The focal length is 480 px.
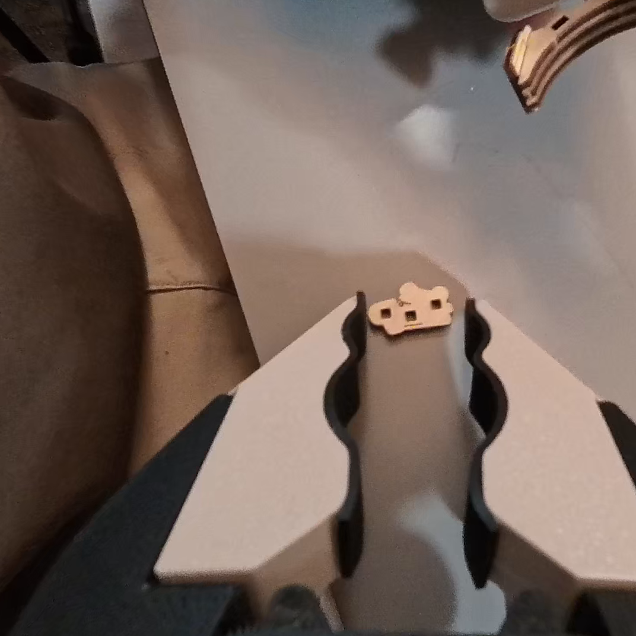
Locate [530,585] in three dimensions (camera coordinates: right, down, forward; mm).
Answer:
(31, 39, 62)

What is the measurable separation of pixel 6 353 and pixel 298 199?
0.344ft

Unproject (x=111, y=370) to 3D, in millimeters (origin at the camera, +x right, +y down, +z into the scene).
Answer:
(-75, 21, 204)

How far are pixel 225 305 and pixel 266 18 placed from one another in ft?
0.396

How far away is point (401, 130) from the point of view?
176 millimetres

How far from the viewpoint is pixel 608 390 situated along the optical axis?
13.3cm

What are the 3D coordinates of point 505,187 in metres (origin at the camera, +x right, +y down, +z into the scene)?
(0.068, -0.046, 0.161)

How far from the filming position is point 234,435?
8.8cm

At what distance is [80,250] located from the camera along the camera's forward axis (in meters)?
0.210

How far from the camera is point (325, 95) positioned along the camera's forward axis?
0.612ft

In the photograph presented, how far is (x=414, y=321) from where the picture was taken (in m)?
0.150

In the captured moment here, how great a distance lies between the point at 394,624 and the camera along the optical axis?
127 mm

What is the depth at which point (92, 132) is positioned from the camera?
27.1cm

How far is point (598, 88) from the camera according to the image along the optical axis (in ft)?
0.542
